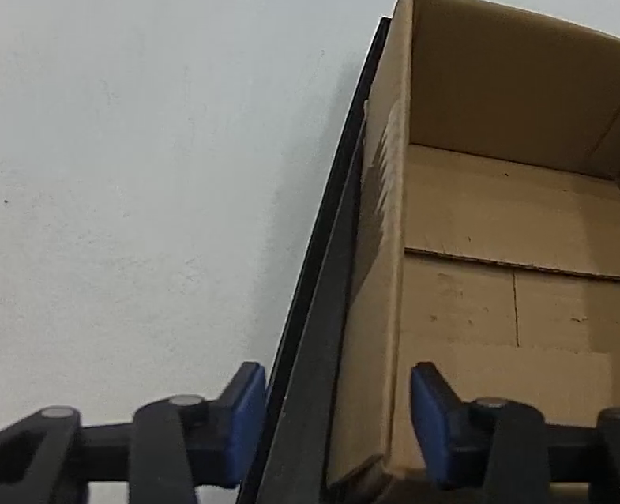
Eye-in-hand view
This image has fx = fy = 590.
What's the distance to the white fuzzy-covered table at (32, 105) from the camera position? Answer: From where the picture was taken, the white fuzzy-covered table at (32, 105) is about 338 millimetres away.
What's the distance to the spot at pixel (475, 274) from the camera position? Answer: From where the picture was taken, the spot at pixel (475, 274) is about 268 millimetres away.
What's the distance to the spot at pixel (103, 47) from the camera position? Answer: From where the picture was taken, the spot at pixel (103, 47) is about 368 millimetres away.
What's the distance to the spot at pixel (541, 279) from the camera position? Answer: From where the picture was taken, the spot at pixel (541, 279) is about 268 millimetres away.
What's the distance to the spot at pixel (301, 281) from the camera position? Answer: From where the picture was taken, the spot at pixel (301, 281) is about 262 millimetres away.
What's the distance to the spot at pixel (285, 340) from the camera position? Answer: From where the picture was taken, the spot at pixel (285, 340) is about 247 millimetres away.
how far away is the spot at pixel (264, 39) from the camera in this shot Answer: The distance between the lens and the spot at pixel (264, 39) is 376 millimetres.
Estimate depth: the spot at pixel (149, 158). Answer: The range from the camera to the spot at pixel (149, 158) is 317 millimetres.
